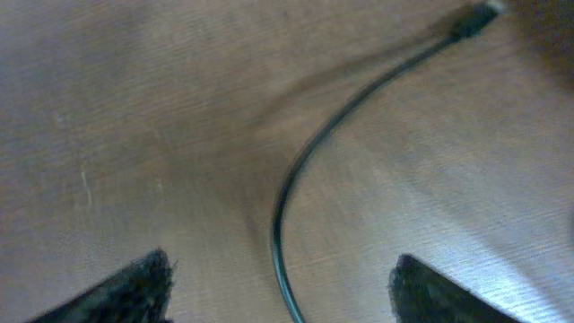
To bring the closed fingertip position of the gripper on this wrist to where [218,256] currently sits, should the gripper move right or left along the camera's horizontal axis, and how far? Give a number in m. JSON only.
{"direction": "left", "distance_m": 0.036}

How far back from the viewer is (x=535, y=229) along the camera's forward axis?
0.476 feet

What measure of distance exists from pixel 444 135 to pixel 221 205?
124mm

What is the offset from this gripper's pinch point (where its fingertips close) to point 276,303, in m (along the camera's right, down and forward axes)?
(-0.004, 0.042, 0.061)

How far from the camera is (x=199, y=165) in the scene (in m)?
0.16

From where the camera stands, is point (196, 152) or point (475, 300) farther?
point (196, 152)

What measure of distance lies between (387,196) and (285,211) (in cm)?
5.4

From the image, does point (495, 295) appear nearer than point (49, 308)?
Yes

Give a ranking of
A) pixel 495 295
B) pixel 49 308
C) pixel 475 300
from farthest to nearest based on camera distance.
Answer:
pixel 49 308 → pixel 495 295 → pixel 475 300

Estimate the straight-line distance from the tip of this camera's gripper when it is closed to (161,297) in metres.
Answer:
0.04

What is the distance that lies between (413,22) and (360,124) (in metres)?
0.06

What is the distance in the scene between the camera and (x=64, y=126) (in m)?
0.17

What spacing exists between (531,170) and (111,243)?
22.9 cm

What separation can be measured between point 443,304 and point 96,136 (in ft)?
0.61

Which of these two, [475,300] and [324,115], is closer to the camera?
[475,300]

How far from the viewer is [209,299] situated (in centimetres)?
15.9

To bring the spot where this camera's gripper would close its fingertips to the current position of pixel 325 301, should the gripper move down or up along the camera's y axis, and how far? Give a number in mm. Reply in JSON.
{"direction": "down", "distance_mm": 39}

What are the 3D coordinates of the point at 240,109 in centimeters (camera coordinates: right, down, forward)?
(-2.4, -2.9, 16.2)

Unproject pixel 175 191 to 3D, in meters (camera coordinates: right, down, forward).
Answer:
(-0.061, 0.017, 0.163)

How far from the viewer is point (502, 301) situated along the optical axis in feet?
0.48

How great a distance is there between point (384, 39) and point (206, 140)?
0.366 feet

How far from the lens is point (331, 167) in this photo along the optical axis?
0.16 metres

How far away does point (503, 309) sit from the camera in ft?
0.48

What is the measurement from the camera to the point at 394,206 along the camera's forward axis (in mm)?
152

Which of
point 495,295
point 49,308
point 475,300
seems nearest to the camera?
point 475,300

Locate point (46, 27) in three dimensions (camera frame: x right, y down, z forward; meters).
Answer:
(-0.144, -0.081, 0.174)

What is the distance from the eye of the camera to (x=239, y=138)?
16.1 centimetres
